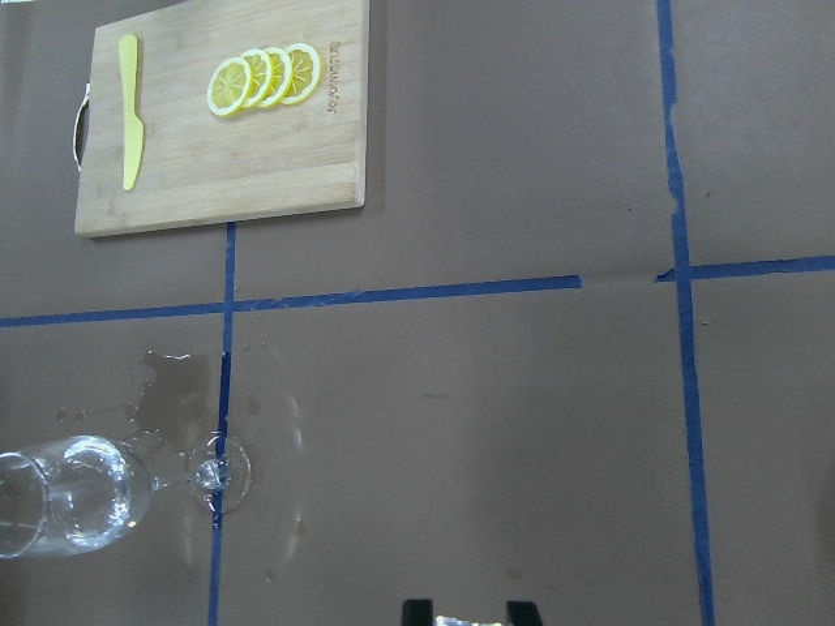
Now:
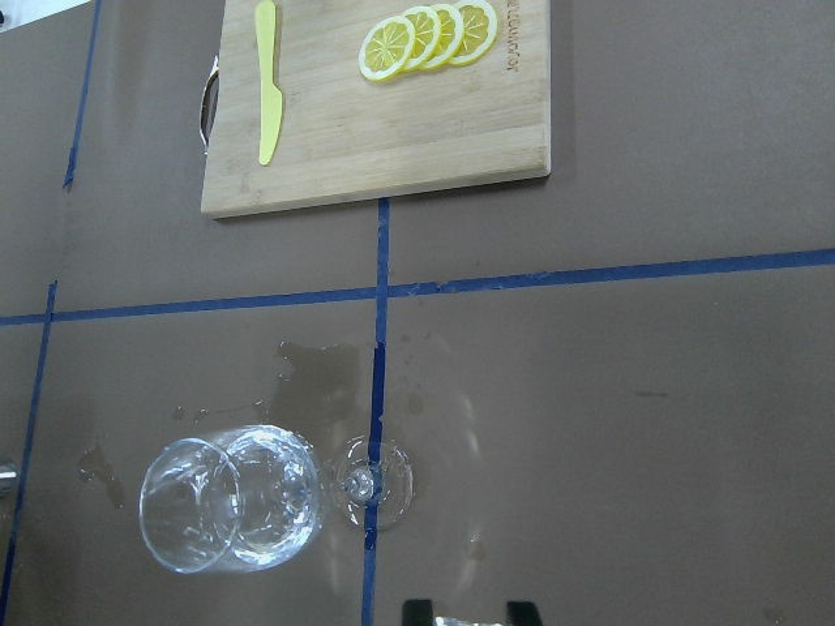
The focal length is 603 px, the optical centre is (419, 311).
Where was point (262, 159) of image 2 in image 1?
[126, 185]
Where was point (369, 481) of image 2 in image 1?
[214, 472]
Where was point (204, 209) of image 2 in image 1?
[77, 229]
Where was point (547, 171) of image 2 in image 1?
[359, 203]
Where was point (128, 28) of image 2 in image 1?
[11, 50]
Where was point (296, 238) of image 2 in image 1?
[158, 256]
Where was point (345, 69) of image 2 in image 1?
[196, 103]
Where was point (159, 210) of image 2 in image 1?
[41, 228]
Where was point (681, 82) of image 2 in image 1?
[468, 127]
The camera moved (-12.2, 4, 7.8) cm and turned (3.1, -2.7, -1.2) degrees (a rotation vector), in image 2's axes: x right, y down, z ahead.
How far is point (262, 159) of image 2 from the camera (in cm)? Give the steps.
Same point in image 1: (126, 185)
Lens distortion: small
Without the rotation = (126, 185) rotated by (-3.1, 2.7, 1.2) degrees = (165, 215)
Shift in x = 165 - 262 = -97 px
Pixels from centre = 165 - 419 = -254 px
Depth = (focal length · move right - pixels from centre · move ahead) / shift = (603 · (-12.2) - (-254) · 7.8) / (-97) = (-7356.6 - (-1981.2)) / (-97) = -5375.4 / (-97) = 55.4 cm
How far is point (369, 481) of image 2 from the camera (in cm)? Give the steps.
Same point in image 1: (214, 472)
Lens distortion: small
Without the rotation = (214, 472) rotated by (-3.1, 2.7, 1.2) degrees = (239, 501)
Shift in x = 239 - 369 = -130 px
Pixels from centre = 239 - 419 = -180 px
Depth = (focal length · move right - pixels from centre · move ahead) / shift = (603 · (-12.2) - (-180) · 7.8) / (-130) = (-7356.6 - (-1404)) / (-130) = -5952.6 / (-130) = 45.8 cm
